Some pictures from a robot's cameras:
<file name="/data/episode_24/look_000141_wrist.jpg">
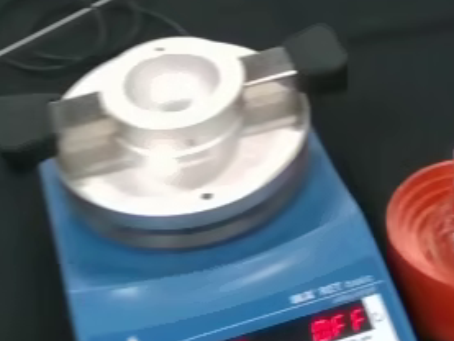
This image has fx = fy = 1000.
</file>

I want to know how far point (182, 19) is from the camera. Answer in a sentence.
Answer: The estimated depth of point (182, 19) from the camera is 772 mm.
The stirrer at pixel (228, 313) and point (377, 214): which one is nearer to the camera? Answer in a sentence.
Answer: Looking at the stirrer at pixel (228, 313) and point (377, 214), the camera sits closer to the stirrer at pixel (228, 313).
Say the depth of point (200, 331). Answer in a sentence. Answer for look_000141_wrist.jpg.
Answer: The camera depth at point (200, 331) is 494 mm.
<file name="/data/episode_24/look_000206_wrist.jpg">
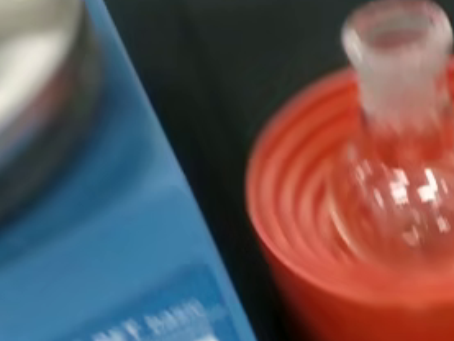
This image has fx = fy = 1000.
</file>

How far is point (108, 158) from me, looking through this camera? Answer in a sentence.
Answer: Point (108, 158) has a depth from the camera of 290 mm.
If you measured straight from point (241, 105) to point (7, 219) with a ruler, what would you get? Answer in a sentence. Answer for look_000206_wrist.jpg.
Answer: Between point (241, 105) and point (7, 219), the distance is 131 mm.
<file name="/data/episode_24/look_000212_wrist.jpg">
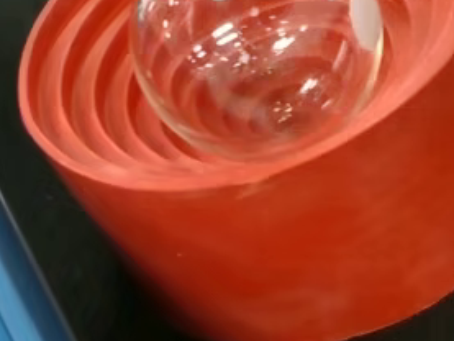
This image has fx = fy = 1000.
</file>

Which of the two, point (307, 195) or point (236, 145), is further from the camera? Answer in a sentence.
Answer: Comparing point (236, 145) and point (307, 195), the more distant object is point (236, 145).
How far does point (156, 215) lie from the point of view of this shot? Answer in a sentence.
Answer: Looking through the camera, point (156, 215) is about 167 mm away.
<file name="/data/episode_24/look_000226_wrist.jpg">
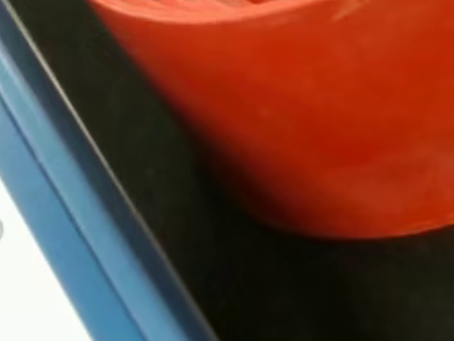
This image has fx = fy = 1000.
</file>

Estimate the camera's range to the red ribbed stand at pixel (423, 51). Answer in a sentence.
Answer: The depth of the red ribbed stand at pixel (423, 51) is 128 mm.
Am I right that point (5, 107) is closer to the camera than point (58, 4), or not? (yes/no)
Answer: yes
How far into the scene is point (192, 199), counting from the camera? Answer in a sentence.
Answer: The camera sees point (192, 199) at a depth of 182 mm.
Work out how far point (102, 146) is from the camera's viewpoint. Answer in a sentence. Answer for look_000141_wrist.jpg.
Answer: The camera is separated from point (102, 146) by 527 mm.
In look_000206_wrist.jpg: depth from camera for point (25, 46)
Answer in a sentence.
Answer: The z-distance from the camera to point (25, 46) is 282 mm.
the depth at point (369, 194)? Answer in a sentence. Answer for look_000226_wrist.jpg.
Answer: The picture puts point (369, 194) at a depth of 150 mm.
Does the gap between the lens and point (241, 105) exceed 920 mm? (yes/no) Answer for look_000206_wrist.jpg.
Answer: no
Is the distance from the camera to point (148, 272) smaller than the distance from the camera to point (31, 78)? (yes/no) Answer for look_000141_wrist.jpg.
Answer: yes
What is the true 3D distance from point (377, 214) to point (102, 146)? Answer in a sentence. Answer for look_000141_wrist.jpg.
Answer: The straight-line distance between point (377, 214) and point (102, 146) is 183 mm.
